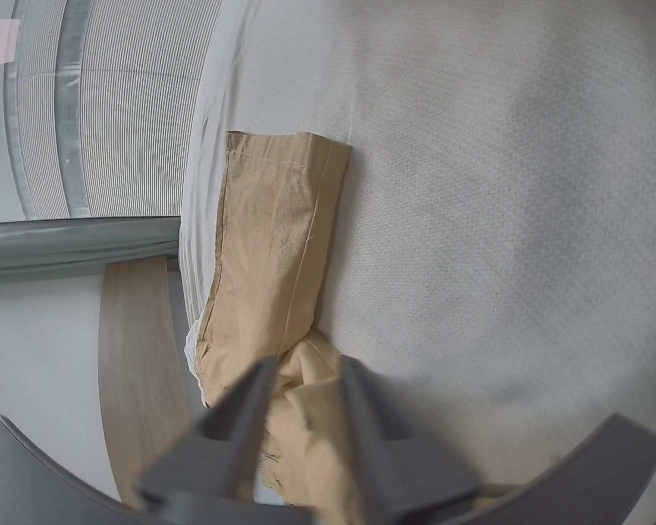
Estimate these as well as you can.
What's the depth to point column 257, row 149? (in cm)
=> The camera is 21.0 centimeters from point column 257, row 149.
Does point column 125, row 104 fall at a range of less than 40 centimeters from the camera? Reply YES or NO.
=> NO.
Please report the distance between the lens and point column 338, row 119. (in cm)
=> The camera is 12.0 centimeters from point column 338, row 119.
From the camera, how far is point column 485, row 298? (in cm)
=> About 7.6 centimeters.
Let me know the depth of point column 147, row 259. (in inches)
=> The camera is 43.2 inches from point column 147, row 259.
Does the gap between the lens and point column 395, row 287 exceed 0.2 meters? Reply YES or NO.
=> NO.
